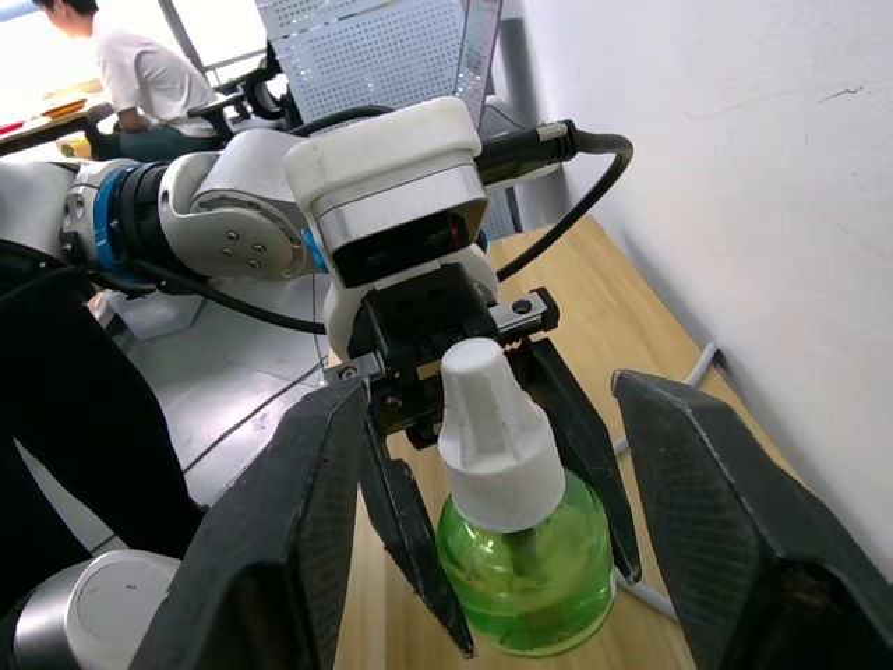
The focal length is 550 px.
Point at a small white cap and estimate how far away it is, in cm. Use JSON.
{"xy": [500, 459], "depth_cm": 11.7}
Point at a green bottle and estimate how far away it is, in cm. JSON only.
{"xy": [522, 529], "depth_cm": 12.3}
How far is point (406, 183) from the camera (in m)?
0.130
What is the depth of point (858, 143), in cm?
23.5
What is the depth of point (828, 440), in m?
0.313
